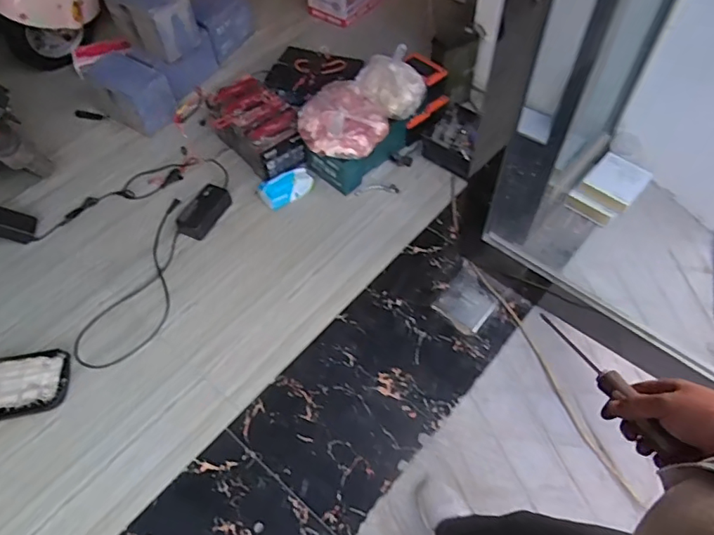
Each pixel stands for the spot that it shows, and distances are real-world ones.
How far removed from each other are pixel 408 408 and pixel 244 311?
50.5 centimetres

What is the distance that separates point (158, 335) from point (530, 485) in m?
0.993

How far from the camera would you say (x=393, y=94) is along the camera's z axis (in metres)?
1.527

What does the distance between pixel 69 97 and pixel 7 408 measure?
3.935ft

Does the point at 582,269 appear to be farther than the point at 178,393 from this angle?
Yes

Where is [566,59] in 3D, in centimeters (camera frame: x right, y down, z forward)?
(76.0, -75.6, 184.2)

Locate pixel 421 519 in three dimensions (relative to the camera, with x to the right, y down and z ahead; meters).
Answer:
(0.140, 0.547, 1.112)

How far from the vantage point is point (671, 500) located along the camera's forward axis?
0.289m

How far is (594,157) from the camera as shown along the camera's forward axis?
64.11 inches

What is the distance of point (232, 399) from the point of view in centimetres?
124.5

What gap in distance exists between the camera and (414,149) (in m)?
1.727

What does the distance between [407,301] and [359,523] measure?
0.562 m

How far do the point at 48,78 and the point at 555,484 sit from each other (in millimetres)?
2123

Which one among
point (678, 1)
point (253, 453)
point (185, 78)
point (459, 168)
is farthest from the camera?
point (678, 1)

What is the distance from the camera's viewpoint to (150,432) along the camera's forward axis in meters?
1.202

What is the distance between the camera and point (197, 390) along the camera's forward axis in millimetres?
1255

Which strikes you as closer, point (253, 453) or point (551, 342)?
point (253, 453)

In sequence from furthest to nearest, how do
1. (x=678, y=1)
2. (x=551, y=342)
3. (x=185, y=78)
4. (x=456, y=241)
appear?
1. (x=678, y=1)
2. (x=185, y=78)
3. (x=456, y=241)
4. (x=551, y=342)

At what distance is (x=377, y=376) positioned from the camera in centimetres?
128.9

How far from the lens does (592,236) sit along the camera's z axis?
5.041 ft

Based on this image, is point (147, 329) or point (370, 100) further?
point (370, 100)

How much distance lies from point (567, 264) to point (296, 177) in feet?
2.847

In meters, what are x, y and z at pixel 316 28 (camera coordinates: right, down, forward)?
(-0.168, -1.004, 2.172)
